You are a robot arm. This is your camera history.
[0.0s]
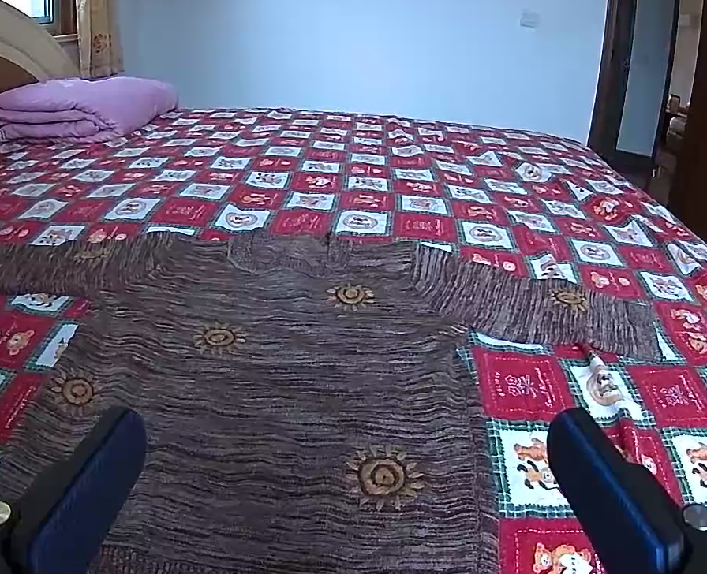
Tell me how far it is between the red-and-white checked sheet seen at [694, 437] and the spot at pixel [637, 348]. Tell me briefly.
~0.133 m
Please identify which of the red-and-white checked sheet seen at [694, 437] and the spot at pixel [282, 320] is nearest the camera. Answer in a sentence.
The red-and-white checked sheet seen at [694, 437] is closer.
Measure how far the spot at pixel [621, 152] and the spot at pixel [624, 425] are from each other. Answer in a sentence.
I get 4.276 m.
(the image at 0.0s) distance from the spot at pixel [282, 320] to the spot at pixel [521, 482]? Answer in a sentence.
They're about 0.283 m apart.
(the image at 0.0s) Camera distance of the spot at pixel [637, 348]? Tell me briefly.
0.463 m or so.
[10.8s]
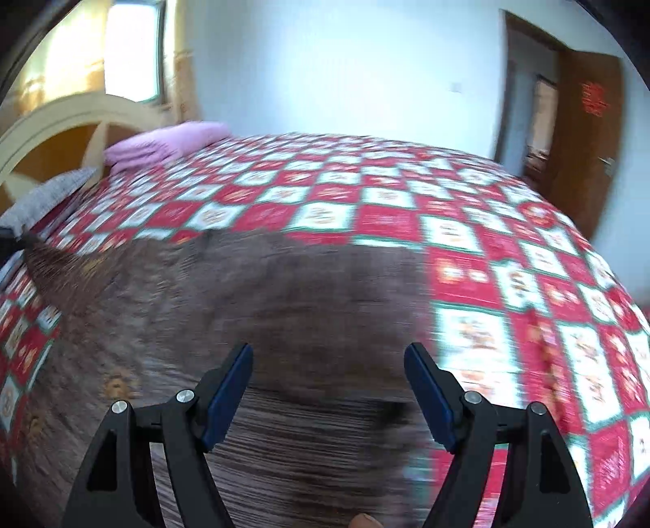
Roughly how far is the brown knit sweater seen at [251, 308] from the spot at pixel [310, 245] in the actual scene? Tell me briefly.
About 0.104 m.
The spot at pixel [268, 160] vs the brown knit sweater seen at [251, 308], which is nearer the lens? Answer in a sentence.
That would be the brown knit sweater seen at [251, 308].
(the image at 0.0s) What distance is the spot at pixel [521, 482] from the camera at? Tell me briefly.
Around 0.327 m.
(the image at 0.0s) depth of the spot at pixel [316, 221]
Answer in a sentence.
The spot at pixel [316, 221] sits about 0.733 m away.
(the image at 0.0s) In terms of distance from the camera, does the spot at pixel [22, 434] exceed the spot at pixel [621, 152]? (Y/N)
N.
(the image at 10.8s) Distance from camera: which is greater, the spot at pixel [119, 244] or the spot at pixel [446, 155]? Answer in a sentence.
The spot at pixel [446, 155] lies farther out.
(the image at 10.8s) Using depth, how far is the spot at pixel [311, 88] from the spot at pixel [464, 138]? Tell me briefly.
1.282 m
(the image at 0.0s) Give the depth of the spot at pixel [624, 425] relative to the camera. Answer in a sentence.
The depth is 0.358 m.
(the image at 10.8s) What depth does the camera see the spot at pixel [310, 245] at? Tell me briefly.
0.275 m.
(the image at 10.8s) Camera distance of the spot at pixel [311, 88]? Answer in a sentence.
It's 1.486 m away.
